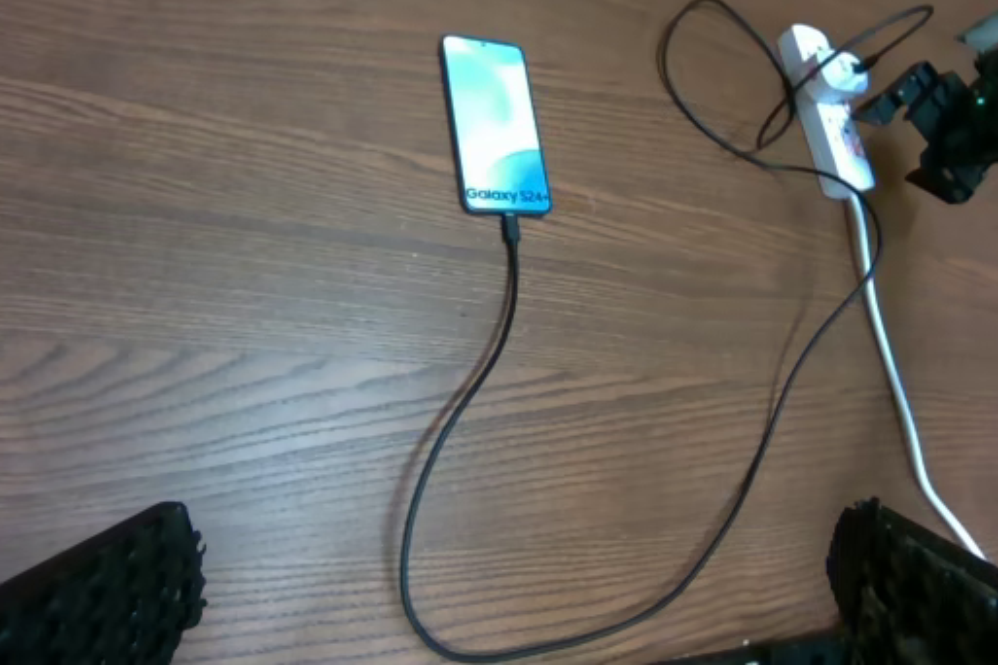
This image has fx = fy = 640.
Q: How far must the end effector move forward until its tips are level with the phone seen at <504, 185>?
A: 41.4 cm
